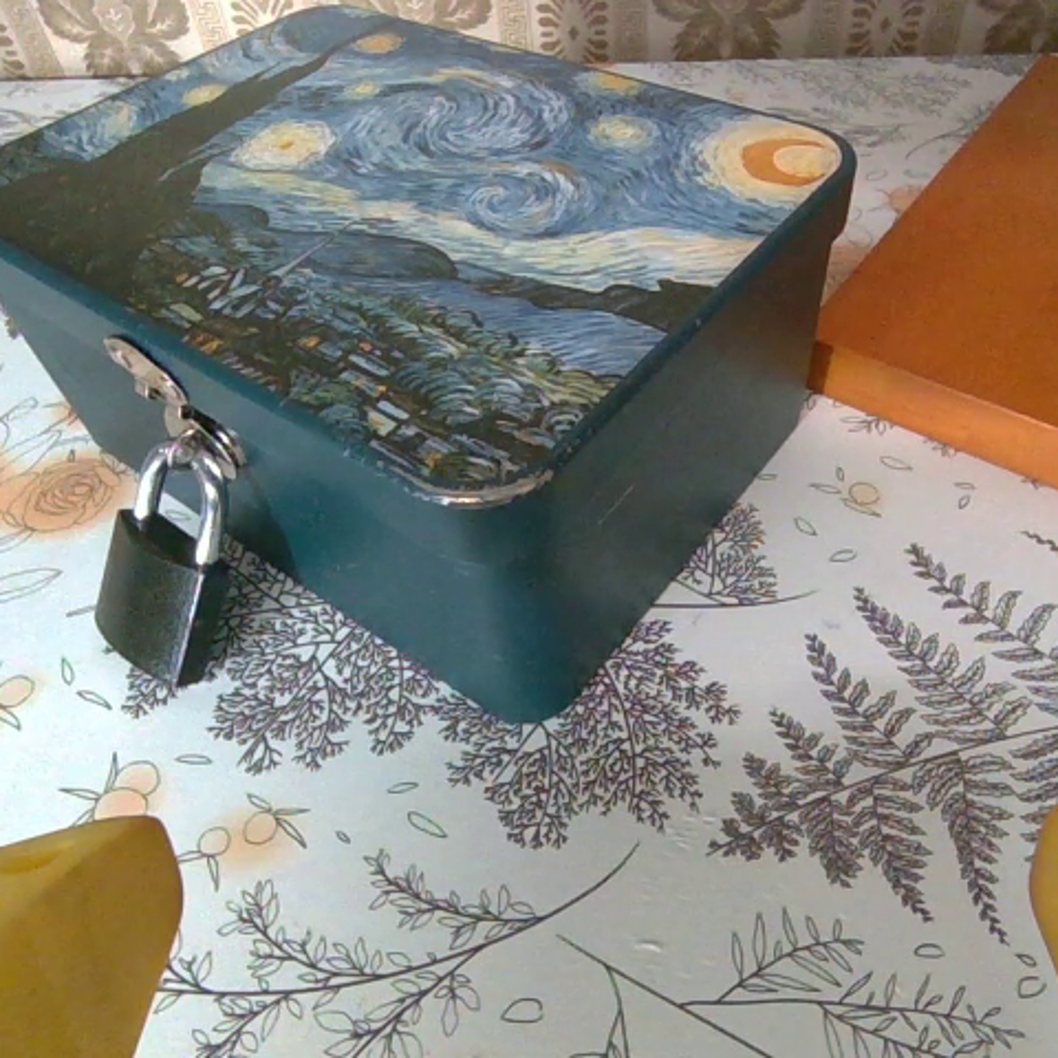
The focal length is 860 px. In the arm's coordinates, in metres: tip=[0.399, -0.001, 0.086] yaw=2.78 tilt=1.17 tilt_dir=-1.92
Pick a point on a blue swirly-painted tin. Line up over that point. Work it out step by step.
Blue swirly-painted tin: pixel (437, 289)
Spot straight below the gripper: (622, 1015)
Offset right in the image ≈ -0.028 m
Offset up in the image ≈ 0.102 m
Image right, in the arm's axes = (cos(yaw), sin(yaw)) = (cos(2.78), sin(2.78)) = (-0.935, 0.354)
Image up, in the arm's axes = (-sin(yaw), cos(yaw)) = (-0.354, -0.935)
Move = offset right × image right + offset up × image up = -0.028 × (-0.935, 0.354) + 0.102 × (-0.354, -0.935) = (-0.010, -0.105) m
Goal = tip + move = (0.399, -0.001) + (-0.010, -0.105) = (0.389, -0.106) m
Distance to move = √((-0.010)² + (-0.105)²) = 0.105 m
Lined up to begin with (within 0.02 m)? 0.105 ≥ 0.02, so no
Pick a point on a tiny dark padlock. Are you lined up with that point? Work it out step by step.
Tiny dark padlock: pixel (162, 578)
Spot straight below the gripper: (622, 1015)
Offset right in the image ≈ -0.092 m
Offset up in the image ≈ 0.077 m
Image right, in the arm's axes = (cos(yaw), sin(yaw)) = (cos(2.78), sin(2.78)) = (-0.935, 0.354)
Image up, in the arm's axes = (-sin(yaw), cos(yaw)) = (-0.354, -0.935)
Move = offset right × image right + offset up × image up = -0.092 × (-0.935, 0.354) + 0.077 × (-0.354, -0.935) = (0.059, -0.105) m
Goal = tip + move = (0.399, -0.001) + (0.059, -0.105) = (0.458, -0.106) m
Distance to move = √(0.059² + (-0.105)²) = 0.120 m
Lined up (within 0.02 m)? 0.120 ≥ 0.02, so no
